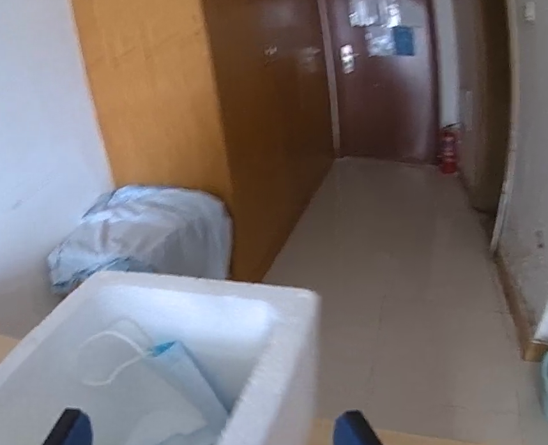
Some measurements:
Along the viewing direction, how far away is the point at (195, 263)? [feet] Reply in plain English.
About 4.5 feet.

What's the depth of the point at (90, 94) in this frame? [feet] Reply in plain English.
It's roughly 5.0 feet from the lens.

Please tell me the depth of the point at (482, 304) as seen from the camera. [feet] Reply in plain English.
I'd say 5.4 feet.

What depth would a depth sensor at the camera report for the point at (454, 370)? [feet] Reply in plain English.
Close to 4.3 feet.

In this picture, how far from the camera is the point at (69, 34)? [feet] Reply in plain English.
About 4.5 feet.

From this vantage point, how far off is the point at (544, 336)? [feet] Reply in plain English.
It's roughly 4.1 feet from the lens.

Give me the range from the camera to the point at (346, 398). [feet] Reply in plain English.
Approximately 4.1 feet.

